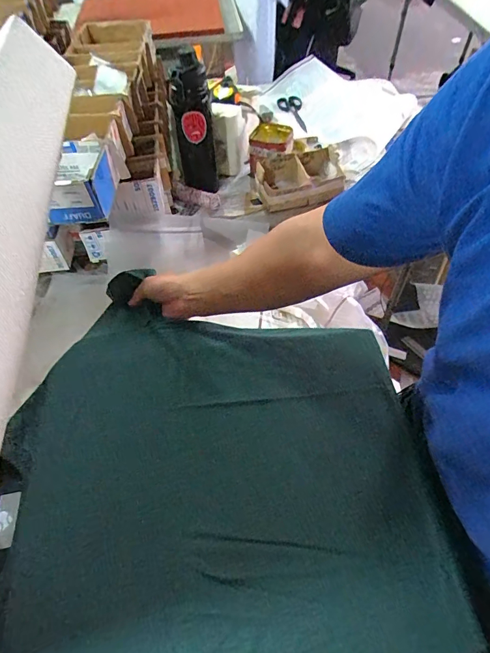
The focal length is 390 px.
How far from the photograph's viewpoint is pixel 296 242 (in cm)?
43.4

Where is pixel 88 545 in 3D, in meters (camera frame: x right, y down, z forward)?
(-0.168, 0.235, 0.416)

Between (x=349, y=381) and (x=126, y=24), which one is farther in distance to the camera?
(x=126, y=24)

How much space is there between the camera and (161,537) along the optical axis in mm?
419

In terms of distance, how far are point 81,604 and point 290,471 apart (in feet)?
0.828

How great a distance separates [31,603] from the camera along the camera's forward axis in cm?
38.4

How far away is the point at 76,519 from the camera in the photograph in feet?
1.409

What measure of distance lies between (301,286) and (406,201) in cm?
16.5

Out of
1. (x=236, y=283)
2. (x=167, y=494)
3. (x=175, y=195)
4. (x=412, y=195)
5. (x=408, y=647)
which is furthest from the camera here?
(x=175, y=195)

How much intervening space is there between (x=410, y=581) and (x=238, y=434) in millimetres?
233

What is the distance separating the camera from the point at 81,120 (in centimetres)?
67.1

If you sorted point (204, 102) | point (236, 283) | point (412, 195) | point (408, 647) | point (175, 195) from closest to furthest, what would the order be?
point (412, 195) < point (408, 647) < point (236, 283) < point (204, 102) < point (175, 195)

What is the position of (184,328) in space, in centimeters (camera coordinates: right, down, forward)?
(-9.1, 0.3, 58.4)

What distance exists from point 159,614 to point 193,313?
360mm

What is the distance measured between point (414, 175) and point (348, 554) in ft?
1.220

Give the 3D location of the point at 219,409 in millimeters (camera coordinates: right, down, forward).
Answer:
(-32, 107, 503)

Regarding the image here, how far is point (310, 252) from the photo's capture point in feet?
1.386

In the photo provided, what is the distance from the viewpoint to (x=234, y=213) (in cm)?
85.6

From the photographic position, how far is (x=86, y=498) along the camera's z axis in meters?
0.443

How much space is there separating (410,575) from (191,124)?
802 millimetres

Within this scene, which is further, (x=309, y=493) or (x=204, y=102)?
(x=204, y=102)

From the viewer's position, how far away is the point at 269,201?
2.764 feet

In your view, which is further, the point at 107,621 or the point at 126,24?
the point at 126,24
